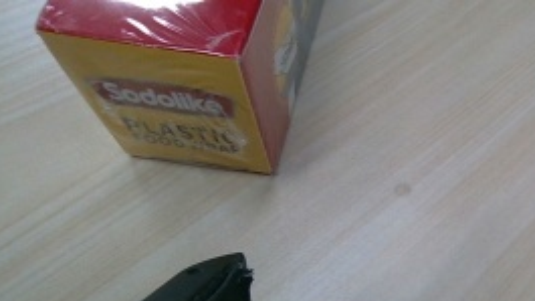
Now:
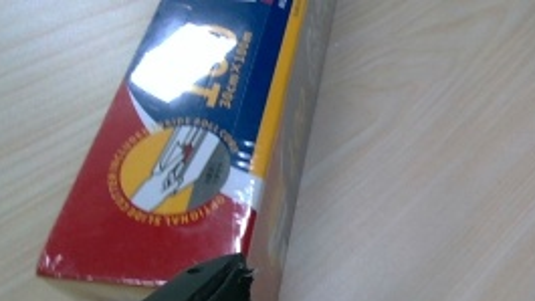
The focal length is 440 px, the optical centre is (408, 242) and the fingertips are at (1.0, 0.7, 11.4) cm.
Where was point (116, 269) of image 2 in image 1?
[115, 26]
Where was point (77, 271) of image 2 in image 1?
[77, 28]
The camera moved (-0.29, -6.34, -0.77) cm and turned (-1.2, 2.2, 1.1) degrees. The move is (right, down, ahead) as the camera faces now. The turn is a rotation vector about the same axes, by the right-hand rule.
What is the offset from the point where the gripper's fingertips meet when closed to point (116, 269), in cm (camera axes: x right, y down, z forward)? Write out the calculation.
Match in image 1: (115, 26)
Lens distortion: small
Without the rotation = (115, 26) rotated by (1.2, -2.2, -1.1) degrees = (82, 14)
Parallax in y = 14 - 269 = -255 px
Pixels from centre = 14 - 242 = -228 px
Depth = (focal length · move down - pixels from centre · move ahead) / parallax = (440 · (-6.34) - (-228) · (-0.77)) / (-255) = (-2789.6 - 175.56) / (-255) = -2965.16 / (-255) = 11.6 cm
Right of the camera = (x - centre x) · depth / focal length = (116 - 408) · 11.6 / 440 = -7.7 cm
Down from the camera = (y - centre y) · depth / focal length = (269 - 242) · 11.6 / 440 = 0.7 cm
From the fingertips = (right, down, depth) - fingertips = (-7.7, 0.7, 11.6) - (1.0, 0.7, 11.4) = (-8.7, 0.0, 0.2) cm
Between the fingers? no
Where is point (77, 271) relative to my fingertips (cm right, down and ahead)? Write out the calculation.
Match in image 1: (77, 28)
Lens distortion: small
Without the rotation = (77, 28) rotated by (1.2, -2.2, -1.1) degrees = (42, 16)
Parallax in y = 16 - 271 = -255 px
Pixels from centre = 16 - 242 = -226 px
Depth = (focal length · move down - pixels from centre · move ahead) / parallax = (440 · (-6.34) - (-226) · (-0.77)) / (-255) = (-2789.6 - 174.02) / (-255) = -2963.62 / (-255) = 11.6 cm
Right of the camera = (x - centre x) · depth / focal length = (77 - 408) · 11.6 / 440 = -8.7 cm
Down from the camera = (y - centre y) · depth / focal length = (271 - 242) · 11.6 / 440 = 0.8 cm
From the fingertips = (right, down, depth) - fingertips = (-8.7, 0.8, 11.6) - (1.0, 0.7, 11.4) = (-9.7, 0.1, 0.2) cm
Between the fingers? no
